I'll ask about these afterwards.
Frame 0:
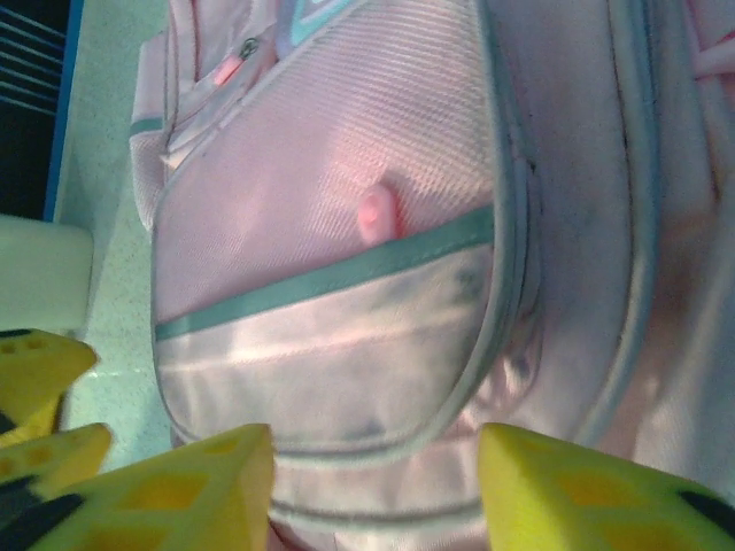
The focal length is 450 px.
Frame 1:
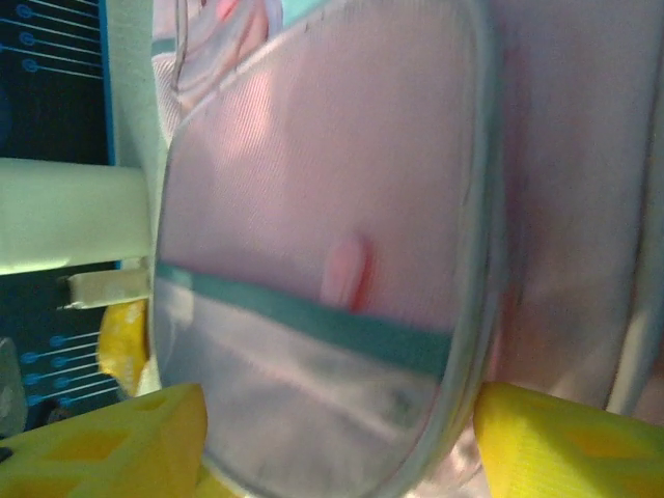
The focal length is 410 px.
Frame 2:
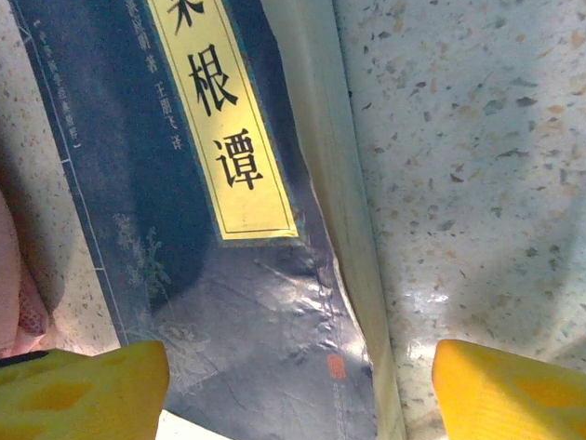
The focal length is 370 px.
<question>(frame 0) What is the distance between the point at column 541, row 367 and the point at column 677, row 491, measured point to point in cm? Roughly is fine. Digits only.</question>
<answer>7</answer>
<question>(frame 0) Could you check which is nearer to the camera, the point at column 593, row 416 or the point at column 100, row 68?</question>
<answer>point at column 593, row 416</answer>
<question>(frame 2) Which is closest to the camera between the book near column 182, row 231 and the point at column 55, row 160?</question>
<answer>book near column 182, row 231</answer>
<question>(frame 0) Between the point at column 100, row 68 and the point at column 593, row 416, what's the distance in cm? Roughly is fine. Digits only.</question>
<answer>64</answer>
